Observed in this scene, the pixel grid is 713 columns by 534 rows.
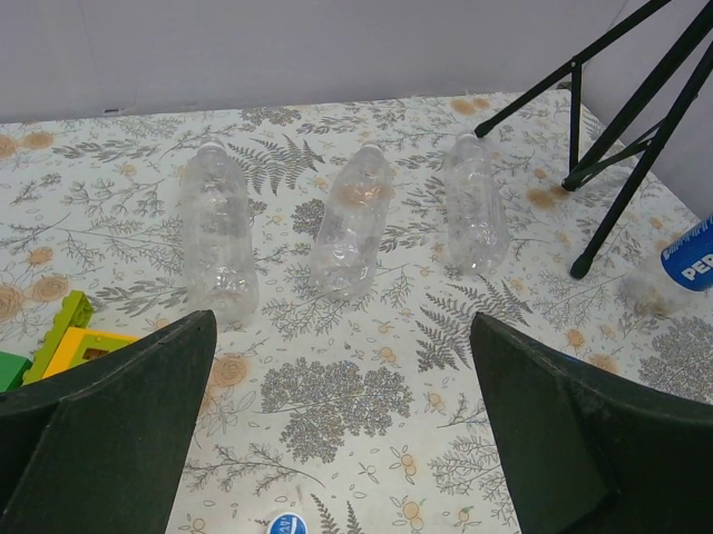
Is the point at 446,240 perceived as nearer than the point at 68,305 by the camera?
No

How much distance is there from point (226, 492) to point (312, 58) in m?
0.516

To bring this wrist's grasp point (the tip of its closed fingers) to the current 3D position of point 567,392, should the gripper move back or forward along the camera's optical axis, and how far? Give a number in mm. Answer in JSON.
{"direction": "back", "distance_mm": 63}

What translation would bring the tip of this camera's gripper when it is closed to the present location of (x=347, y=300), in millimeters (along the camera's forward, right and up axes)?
(284, 1, -11)

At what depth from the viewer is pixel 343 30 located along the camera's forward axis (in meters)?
0.563

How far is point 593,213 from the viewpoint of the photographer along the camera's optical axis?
58.9 cm

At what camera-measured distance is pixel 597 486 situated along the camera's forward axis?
7.5cm

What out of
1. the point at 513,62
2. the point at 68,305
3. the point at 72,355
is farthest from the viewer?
the point at 513,62

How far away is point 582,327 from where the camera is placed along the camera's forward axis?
47.0cm

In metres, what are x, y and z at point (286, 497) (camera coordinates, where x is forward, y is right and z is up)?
(0.322, -0.045, -0.169)

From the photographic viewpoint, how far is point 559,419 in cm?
8.9

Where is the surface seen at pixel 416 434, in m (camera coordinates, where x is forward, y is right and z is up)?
(0.368, 0.058, -0.138)

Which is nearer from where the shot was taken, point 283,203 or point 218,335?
point 218,335

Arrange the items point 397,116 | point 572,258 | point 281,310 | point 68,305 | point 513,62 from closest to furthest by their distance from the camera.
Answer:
point 68,305, point 281,310, point 572,258, point 397,116, point 513,62

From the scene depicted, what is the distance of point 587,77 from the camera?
79.1 cm

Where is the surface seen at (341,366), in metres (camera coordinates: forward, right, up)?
(0.391, -0.006, -0.085)

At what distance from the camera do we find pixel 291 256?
45.1cm

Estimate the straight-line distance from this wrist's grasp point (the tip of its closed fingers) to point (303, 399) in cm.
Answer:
23.9

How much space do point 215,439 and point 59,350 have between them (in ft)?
0.437

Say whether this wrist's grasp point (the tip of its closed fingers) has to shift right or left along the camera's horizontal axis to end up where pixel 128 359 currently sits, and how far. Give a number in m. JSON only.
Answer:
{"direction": "left", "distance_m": 0.049}

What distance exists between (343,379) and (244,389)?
3.35 inches

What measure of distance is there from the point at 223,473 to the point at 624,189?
1.550 ft

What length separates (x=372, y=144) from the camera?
585mm

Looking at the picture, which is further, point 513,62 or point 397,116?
point 513,62

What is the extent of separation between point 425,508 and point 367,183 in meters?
0.336

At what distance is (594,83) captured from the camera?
2.561ft

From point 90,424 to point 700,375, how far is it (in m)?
0.579
